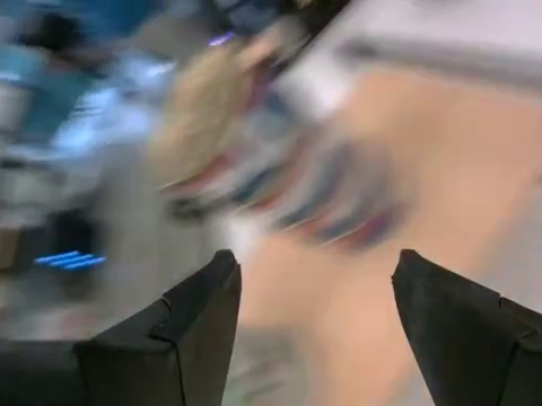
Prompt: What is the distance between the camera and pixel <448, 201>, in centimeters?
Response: 24.4 cm

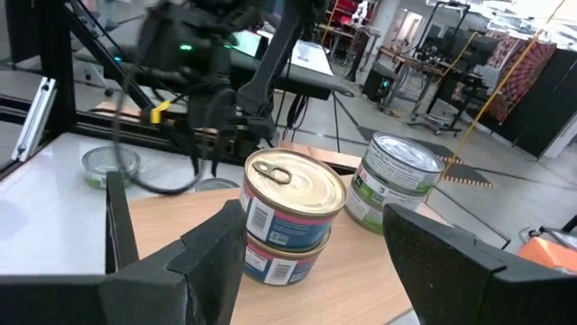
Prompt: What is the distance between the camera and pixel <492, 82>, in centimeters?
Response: 448.4 cm

